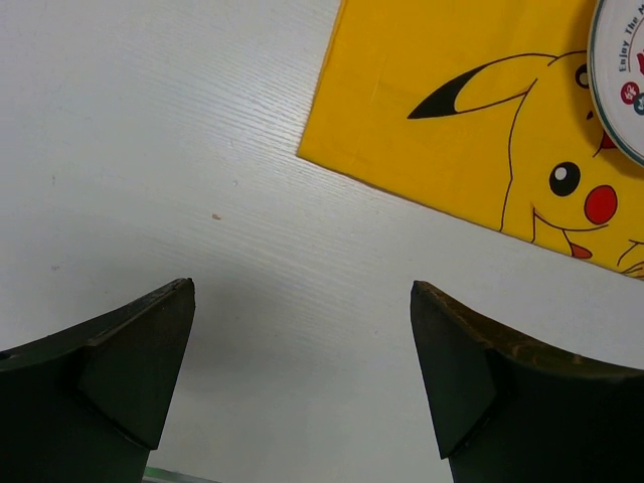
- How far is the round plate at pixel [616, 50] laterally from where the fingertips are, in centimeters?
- Right 25.2 cm
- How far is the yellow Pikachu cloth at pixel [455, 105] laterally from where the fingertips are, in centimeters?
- Right 11.5 cm
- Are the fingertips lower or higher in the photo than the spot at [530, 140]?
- Lower
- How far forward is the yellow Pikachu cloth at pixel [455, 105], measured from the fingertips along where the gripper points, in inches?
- 7.9 in
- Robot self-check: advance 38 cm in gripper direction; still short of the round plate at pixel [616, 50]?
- No
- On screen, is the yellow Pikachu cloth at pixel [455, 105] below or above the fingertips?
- Above
